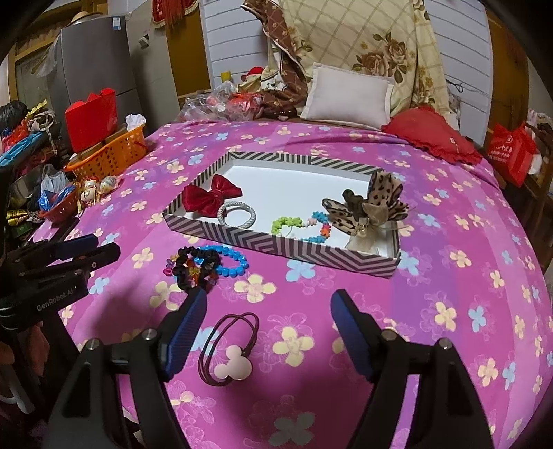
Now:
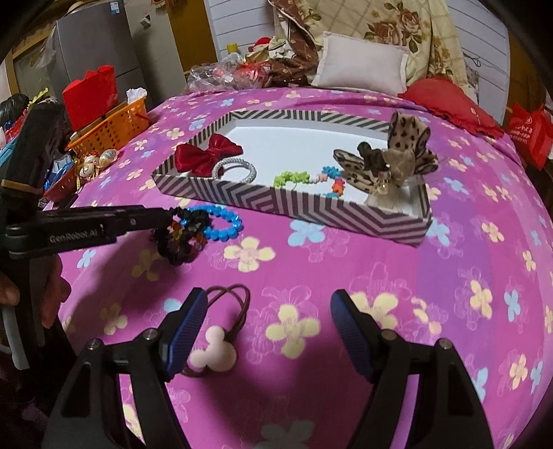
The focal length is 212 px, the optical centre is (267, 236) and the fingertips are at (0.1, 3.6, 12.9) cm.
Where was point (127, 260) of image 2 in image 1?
[144, 290]
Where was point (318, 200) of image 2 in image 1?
[310, 246]
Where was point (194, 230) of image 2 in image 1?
[209, 269]
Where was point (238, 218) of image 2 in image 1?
[244, 258]
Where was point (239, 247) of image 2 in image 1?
[247, 283]
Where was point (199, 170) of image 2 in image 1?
[204, 211]
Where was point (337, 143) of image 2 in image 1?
[324, 186]
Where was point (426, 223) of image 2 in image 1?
[396, 261]
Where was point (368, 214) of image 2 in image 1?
[349, 256]
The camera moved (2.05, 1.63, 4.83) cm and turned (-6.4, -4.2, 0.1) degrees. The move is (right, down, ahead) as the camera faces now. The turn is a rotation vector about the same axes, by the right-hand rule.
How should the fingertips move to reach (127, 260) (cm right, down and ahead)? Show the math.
Same point in image 1: (144, 290)
Lens distortion: too large to triangulate
Estimated depth ≈ 20.8 cm
Right of the camera ≈ -16.3 cm
Down from the camera ≈ 2.8 cm
Offset = (right, down, depth) - fingertips = (-16.3, 2.8, 20.8) - (0.1, 3.6, 12.9) = (-16.4, -0.8, 7.9) cm
Between the fingers? no
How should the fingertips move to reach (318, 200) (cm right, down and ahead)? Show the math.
Same point in image 1: (310, 246)
Lens distortion: too large to triangulate
Estimated depth ≈ 17.4 cm
Right of the camera ≈ 4.4 cm
Down from the camera ≈ -3.0 cm
Offset = (right, down, depth) - fingertips = (4.4, -3.0, 17.4) - (0.1, 3.6, 12.9) = (4.3, -6.6, 4.5) cm
Between the fingers? no
